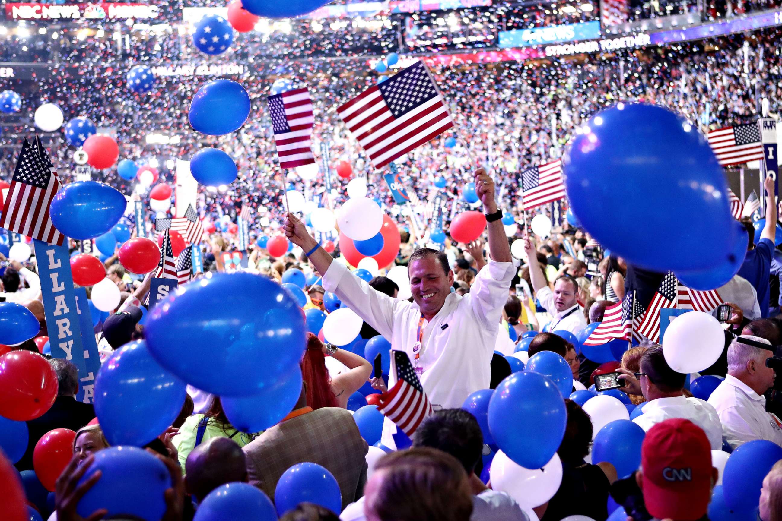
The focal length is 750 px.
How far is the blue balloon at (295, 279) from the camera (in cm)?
766.0
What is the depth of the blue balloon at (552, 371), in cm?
387.3
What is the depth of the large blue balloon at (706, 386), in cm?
445.3
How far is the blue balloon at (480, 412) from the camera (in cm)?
312.9
